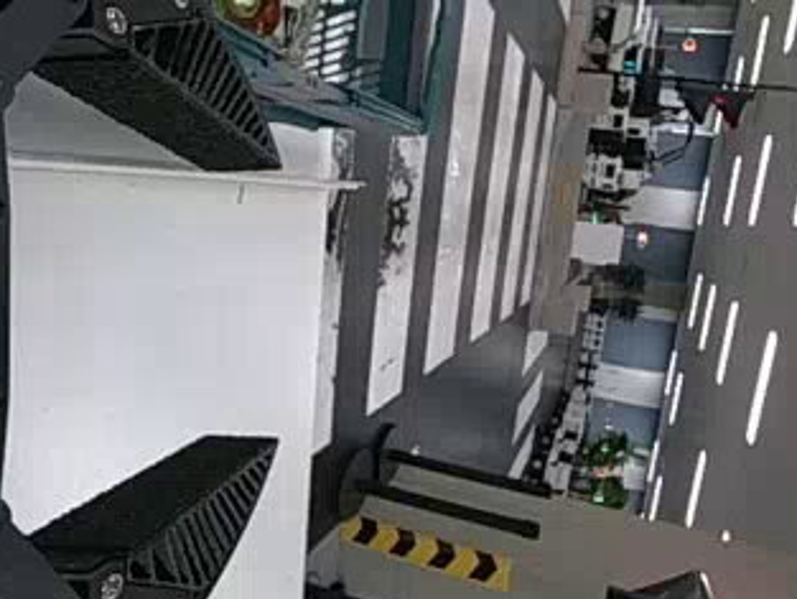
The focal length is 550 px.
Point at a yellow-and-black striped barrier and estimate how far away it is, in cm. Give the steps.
Pixel: (472, 567)
Edge pixels: (342, 525), (510, 577)
Size in pixels = sqrt((510 - 342)**2 + (577 - 525)**2) = 176 px
True size ~ 80.1 cm
Depth = focal length * true size / size in pixels = 550 * 80.1 / 176 = 250.3 cm
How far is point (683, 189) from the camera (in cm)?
1263.4
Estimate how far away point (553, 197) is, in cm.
673.7
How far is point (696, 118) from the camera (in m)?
5.925
